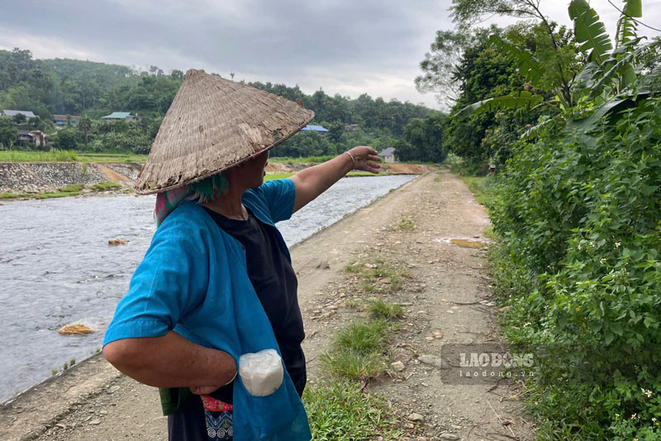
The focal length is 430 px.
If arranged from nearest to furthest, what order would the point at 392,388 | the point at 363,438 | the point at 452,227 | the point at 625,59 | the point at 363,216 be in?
the point at 363,438 < the point at 392,388 < the point at 625,59 < the point at 452,227 < the point at 363,216

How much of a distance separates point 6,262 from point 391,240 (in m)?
7.41

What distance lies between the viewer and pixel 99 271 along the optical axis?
24.4 feet

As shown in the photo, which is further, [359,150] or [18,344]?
[18,344]

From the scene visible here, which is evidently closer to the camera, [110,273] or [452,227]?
[110,273]

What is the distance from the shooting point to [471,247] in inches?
292

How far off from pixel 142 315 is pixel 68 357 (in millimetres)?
3840

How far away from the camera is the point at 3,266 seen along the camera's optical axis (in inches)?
317

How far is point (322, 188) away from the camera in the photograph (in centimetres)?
220

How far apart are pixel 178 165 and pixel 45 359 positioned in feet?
12.7

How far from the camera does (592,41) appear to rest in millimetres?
5383

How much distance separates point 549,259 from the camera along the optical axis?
323 centimetres

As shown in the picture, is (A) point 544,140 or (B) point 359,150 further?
(A) point 544,140

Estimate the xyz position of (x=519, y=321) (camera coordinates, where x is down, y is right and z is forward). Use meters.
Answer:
(0.83, 1.55, 3.57)

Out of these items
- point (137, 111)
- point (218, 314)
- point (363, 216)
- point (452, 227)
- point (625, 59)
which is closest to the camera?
point (218, 314)

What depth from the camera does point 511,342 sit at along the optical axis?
336 cm

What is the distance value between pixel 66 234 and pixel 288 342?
11941mm

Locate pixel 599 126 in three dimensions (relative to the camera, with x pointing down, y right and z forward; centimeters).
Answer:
(-67, 192, 310)

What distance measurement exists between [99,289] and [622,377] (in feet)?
21.3

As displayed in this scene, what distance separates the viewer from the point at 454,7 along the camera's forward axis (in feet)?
34.6

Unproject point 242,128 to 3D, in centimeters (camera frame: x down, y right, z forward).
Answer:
(-31, -29, 145)

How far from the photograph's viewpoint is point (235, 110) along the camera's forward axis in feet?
4.98

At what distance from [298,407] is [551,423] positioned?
1.59 metres
